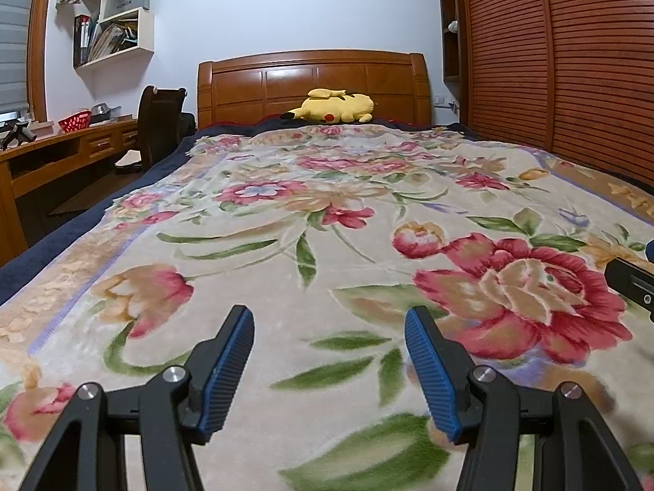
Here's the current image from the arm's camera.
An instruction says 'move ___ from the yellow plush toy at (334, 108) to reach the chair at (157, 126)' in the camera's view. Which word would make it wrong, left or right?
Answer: Right
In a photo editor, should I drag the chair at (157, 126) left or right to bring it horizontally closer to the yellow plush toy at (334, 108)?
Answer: Right
